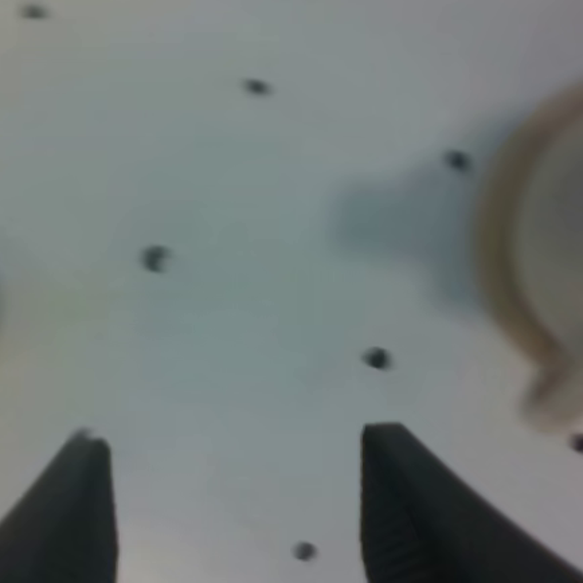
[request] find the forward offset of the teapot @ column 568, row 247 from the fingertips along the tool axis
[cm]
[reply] 10.5 centimeters more.
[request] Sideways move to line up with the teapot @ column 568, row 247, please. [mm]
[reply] 101 millimeters right, more or less.
